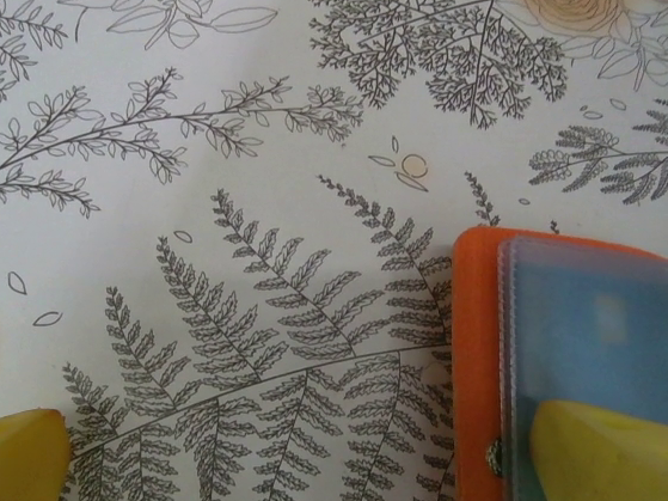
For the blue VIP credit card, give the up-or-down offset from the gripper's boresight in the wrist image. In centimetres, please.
In the gripper frame, the vertical correction needed to align with the blue VIP credit card is 1.6 centimetres up.
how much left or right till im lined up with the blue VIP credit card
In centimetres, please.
The side offset from the fingertips to the blue VIP credit card works out to 6.4 centimetres right.
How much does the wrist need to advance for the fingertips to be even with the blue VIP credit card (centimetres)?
Along the gripper's pointing direction, the blue VIP credit card lies ahead of the fingertips by 1.8 centimetres.
